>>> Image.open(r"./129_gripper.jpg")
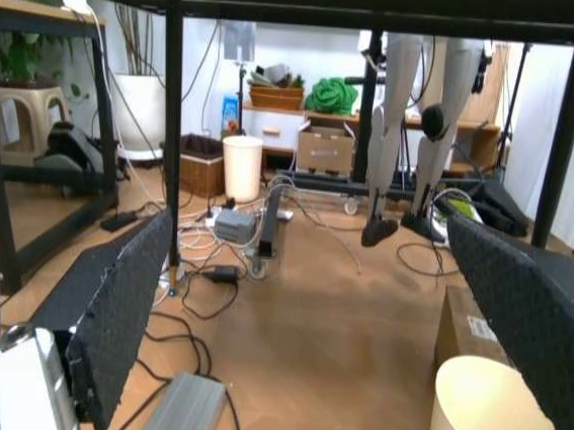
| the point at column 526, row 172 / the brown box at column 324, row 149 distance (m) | 1.2 |
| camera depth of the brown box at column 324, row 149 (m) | 2.1 |
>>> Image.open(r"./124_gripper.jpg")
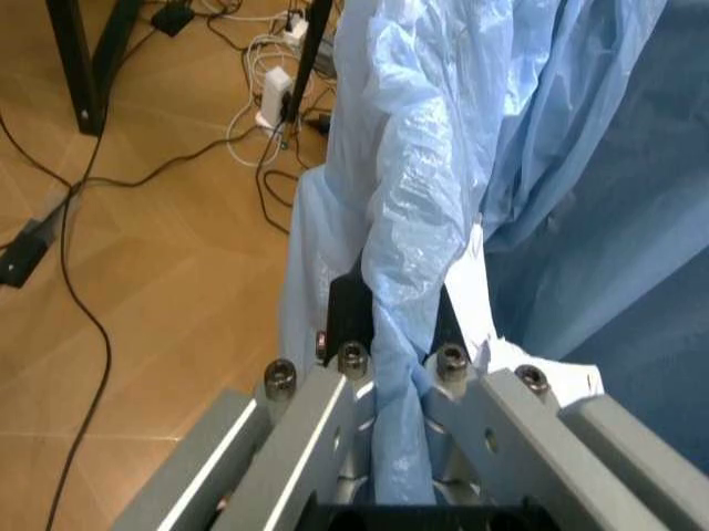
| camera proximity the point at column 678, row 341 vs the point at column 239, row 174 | point at column 678, row 341 |
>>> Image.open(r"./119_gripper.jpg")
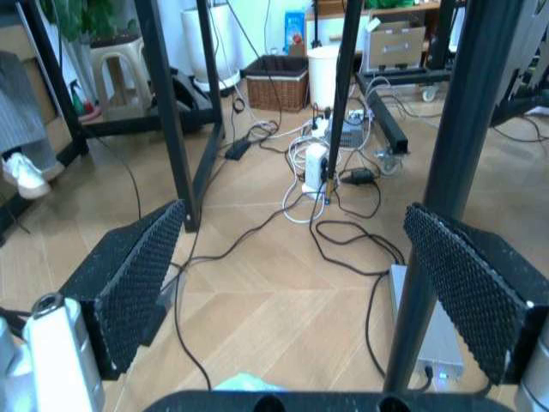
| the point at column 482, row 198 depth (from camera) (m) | 1.1 |
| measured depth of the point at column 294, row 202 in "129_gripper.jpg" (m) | 2.1 |
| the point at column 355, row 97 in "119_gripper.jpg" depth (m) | 1.9 |
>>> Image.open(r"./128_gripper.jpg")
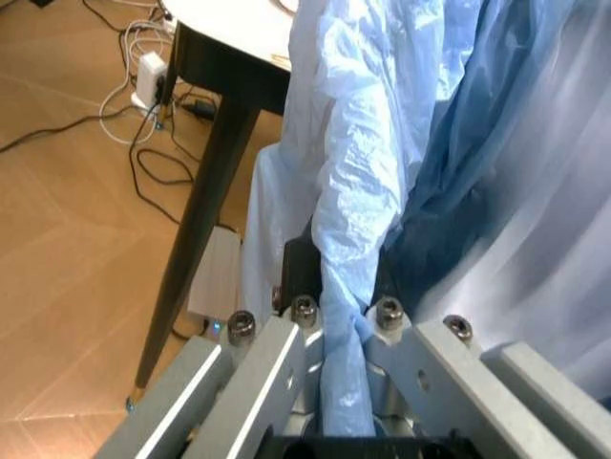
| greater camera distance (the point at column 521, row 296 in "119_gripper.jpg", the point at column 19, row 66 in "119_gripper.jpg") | point at column 19, row 66 in "119_gripper.jpg" |
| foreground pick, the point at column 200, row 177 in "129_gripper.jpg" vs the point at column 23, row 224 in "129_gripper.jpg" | point at column 23, row 224 in "129_gripper.jpg" |
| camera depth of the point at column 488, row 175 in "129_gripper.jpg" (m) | 2.3 |
